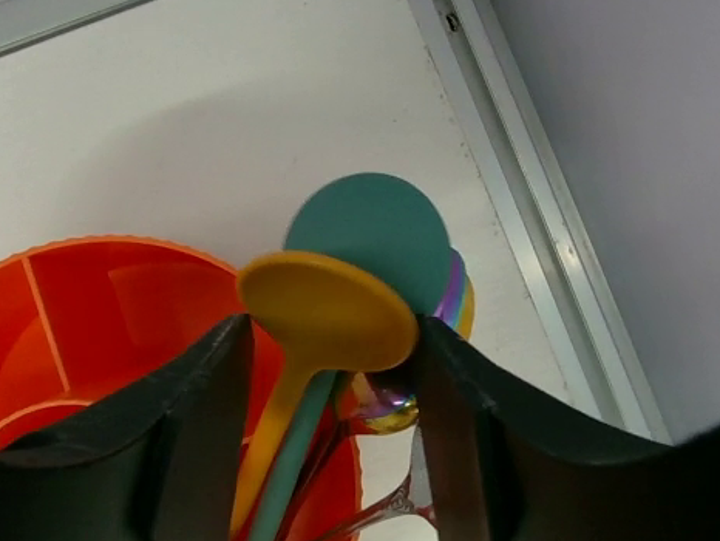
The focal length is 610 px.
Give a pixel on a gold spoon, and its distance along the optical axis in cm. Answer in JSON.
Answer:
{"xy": [305, 300], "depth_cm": 12.8}

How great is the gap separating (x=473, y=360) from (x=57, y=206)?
225 mm

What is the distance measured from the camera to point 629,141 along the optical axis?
25.6 cm

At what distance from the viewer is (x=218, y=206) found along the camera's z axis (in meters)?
0.27

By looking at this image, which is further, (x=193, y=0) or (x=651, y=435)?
(x=651, y=435)

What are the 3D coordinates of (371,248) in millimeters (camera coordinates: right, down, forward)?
(2, -5, 132)

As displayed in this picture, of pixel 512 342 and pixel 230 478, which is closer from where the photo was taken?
pixel 230 478

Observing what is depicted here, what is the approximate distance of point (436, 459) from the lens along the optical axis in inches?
4.62

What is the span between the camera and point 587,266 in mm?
305

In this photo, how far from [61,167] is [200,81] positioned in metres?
0.07

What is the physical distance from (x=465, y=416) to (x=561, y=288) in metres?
0.23

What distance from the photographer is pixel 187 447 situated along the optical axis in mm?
89

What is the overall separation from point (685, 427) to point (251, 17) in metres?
0.28

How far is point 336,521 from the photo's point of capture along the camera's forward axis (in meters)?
0.19

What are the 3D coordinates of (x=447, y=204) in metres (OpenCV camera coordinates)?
(0.040, -0.030, 0.279)

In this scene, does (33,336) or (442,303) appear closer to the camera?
(442,303)

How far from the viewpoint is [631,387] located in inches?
11.83

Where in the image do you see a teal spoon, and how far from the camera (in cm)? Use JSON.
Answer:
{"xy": [374, 223], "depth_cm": 13.4}

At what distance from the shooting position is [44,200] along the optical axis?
0.27 m
